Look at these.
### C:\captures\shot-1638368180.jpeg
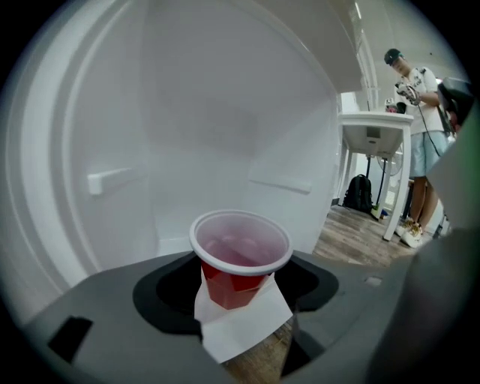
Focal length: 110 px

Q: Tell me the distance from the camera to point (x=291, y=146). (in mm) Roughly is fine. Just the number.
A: 165
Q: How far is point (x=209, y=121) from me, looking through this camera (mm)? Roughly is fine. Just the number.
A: 173
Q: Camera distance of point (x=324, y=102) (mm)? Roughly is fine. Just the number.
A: 114
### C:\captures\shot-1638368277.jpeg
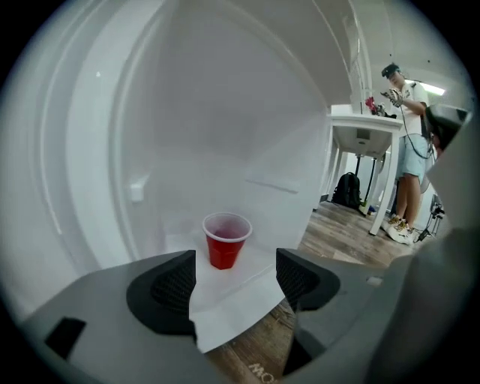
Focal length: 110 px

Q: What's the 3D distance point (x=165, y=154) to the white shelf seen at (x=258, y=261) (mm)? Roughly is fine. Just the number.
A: 264
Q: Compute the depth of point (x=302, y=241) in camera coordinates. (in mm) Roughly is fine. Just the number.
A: 402
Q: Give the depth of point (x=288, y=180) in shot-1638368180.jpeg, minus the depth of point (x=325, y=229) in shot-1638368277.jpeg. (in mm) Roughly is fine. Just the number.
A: -351
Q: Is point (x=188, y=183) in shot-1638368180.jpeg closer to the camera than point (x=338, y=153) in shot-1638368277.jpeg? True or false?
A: True.
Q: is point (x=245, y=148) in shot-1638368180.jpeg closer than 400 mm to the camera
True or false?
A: True.
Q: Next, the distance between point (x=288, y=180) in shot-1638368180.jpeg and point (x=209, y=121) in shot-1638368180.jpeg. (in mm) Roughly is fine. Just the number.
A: 168
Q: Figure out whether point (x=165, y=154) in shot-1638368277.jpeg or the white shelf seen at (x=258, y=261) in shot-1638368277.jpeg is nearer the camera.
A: point (x=165, y=154) in shot-1638368277.jpeg
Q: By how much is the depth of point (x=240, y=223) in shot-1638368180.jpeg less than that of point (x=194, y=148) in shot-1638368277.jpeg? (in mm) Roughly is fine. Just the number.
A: 95
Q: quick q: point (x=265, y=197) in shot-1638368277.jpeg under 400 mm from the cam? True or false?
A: True.
